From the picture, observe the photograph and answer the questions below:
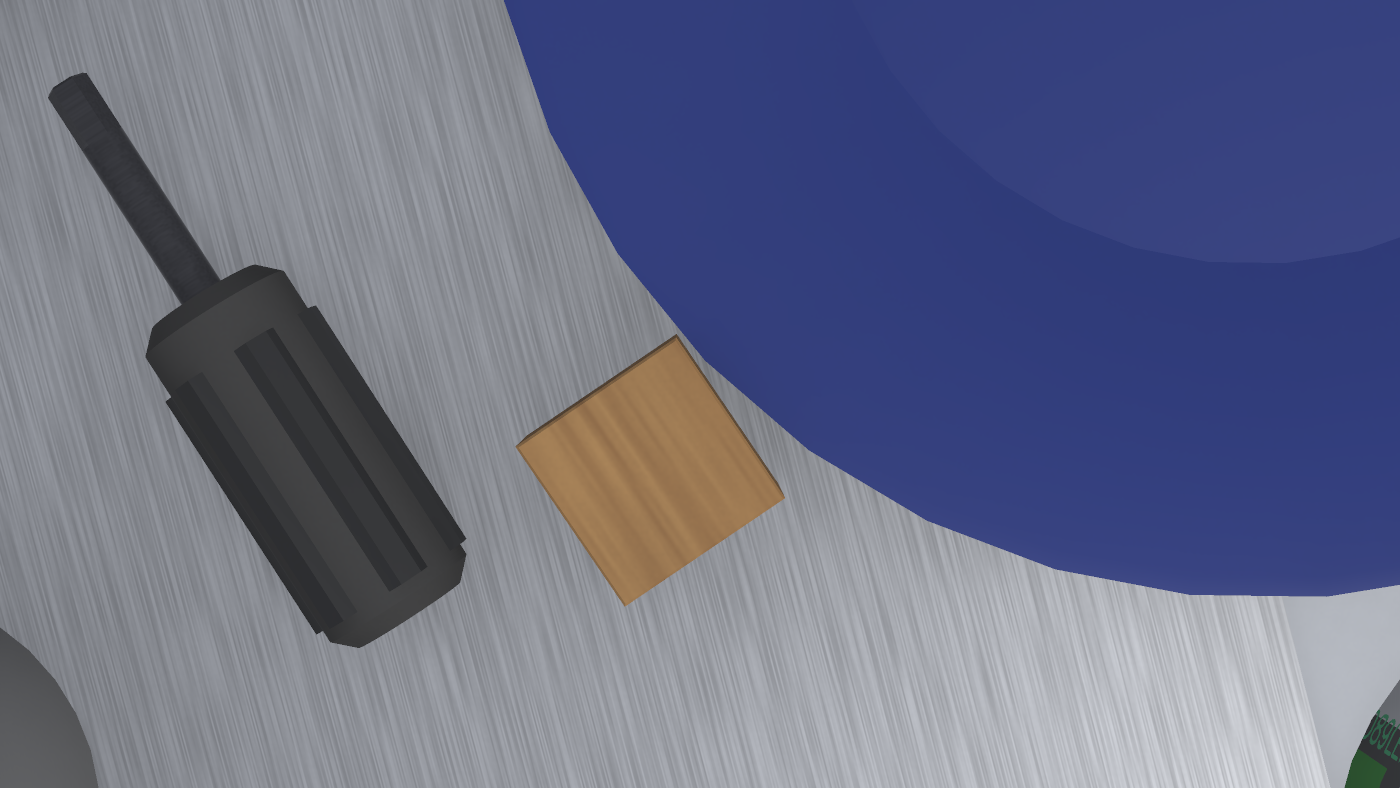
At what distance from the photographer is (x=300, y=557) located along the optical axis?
1.224ft

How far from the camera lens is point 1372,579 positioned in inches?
15.04

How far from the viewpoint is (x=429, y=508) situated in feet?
1.246

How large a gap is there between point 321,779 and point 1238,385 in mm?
154

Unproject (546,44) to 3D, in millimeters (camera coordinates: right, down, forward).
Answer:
(-23, -52, 378)

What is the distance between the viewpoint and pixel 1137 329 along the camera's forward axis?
0.389 m

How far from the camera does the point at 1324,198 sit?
392 millimetres

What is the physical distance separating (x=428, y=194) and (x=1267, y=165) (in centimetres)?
12.9

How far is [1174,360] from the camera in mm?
388

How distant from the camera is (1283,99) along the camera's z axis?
0.391 meters

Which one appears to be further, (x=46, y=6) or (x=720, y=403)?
(x=46, y=6)

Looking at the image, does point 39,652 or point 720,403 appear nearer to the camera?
point 720,403

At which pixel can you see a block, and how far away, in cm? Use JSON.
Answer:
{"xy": [650, 470], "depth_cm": 36.9}

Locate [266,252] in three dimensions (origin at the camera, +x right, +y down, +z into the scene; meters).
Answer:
(-0.067, -0.022, 0.395)

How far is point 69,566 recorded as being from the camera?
1.303 feet

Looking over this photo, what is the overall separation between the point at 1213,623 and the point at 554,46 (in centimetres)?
13.5

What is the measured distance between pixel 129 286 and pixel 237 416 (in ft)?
0.122
